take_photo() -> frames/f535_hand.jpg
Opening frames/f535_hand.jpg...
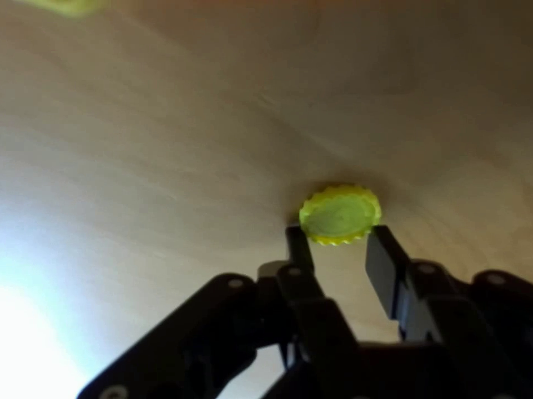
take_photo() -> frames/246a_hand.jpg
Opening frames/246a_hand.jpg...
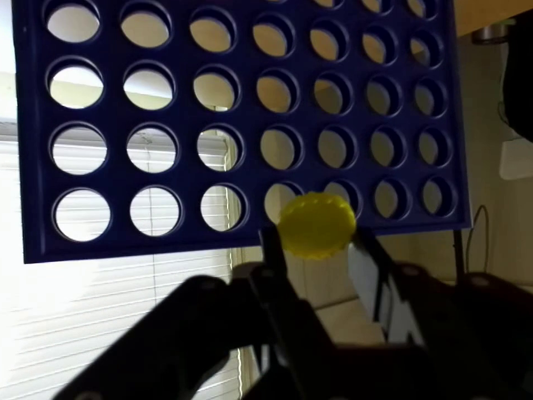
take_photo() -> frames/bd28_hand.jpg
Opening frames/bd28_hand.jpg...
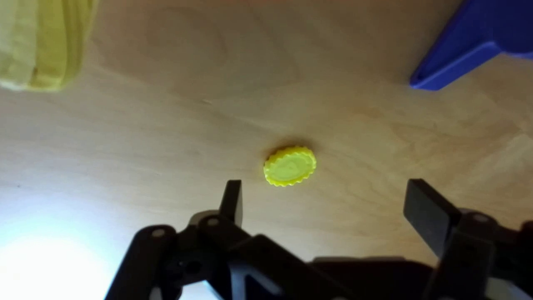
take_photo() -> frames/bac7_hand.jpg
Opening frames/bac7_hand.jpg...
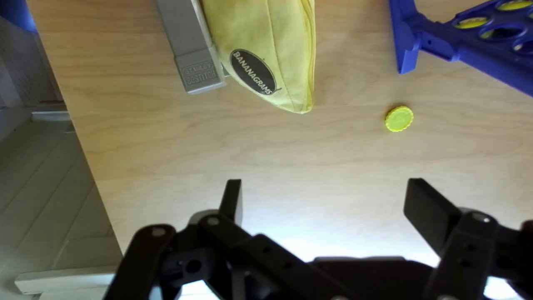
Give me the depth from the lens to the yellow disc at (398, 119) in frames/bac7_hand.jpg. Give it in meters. Around 0.356 m.
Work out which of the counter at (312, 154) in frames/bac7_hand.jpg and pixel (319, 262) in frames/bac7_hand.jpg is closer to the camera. Going with pixel (319, 262) in frames/bac7_hand.jpg.
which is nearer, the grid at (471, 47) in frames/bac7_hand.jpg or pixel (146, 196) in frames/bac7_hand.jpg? The nearer one is the grid at (471, 47) in frames/bac7_hand.jpg.
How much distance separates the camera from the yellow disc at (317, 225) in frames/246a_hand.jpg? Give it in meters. Depth: 0.166 m.
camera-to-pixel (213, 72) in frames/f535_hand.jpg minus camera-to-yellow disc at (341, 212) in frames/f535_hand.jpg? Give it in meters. Around -0.044 m, I think.
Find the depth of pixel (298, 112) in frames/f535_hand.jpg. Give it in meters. About 0.124 m from the camera.
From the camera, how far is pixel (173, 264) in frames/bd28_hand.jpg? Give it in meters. Pixel (173, 264) in frames/bd28_hand.jpg sits about 0.106 m away.
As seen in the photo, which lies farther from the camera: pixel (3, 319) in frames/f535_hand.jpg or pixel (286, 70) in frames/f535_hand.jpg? I think pixel (3, 319) in frames/f535_hand.jpg.
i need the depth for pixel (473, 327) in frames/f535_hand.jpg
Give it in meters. 0.092 m or so.
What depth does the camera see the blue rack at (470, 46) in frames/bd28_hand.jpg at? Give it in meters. Estimated at 0.127 m.
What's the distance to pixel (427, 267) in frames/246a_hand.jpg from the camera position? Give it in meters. Depth: 1.268 m.
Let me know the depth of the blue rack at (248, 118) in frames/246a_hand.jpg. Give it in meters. That's 0.223 m.
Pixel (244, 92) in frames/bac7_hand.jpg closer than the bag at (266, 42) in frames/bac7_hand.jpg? no
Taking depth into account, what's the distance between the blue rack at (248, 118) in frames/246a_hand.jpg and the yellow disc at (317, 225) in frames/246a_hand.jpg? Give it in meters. 0.085 m
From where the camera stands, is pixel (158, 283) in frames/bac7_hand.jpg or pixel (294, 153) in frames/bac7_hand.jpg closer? Going with pixel (158, 283) in frames/bac7_hand.jpg.
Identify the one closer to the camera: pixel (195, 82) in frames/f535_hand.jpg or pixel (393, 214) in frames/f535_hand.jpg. Going with pixel (195, 82) in frames/f535_hand.jpg.
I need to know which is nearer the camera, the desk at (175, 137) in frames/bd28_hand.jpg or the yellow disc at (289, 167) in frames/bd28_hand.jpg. The desk is nearer the lens.
